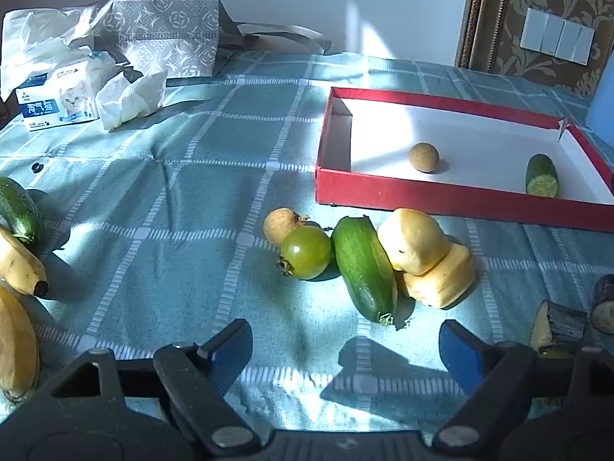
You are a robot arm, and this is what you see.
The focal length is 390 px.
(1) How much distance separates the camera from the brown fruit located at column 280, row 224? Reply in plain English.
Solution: Looking through the camera, the brown fruit located at column 280, row 224 is about 27 centimetres away.
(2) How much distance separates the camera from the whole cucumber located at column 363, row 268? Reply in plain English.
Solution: Looking through the camera, the whole cucumber located at column 363, row 268 is about 23 centimetres away.
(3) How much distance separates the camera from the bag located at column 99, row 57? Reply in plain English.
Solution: Looking through the camera, the bag located at column 99, row 57 is about 40 centimetres away.
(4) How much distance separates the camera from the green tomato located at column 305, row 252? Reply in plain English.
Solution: Looking through the camera, the green tomato located at column 305, row 252 is about 24 centimetres away.
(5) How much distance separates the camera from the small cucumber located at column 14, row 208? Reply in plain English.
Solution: Looking through the camera, the small cucumber located at column 14, row 208 is about 24 centimetres away.
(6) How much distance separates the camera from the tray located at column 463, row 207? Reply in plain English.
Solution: Looking through the camera, the tray located at column 463, row 207 is about 31 centimetres away.
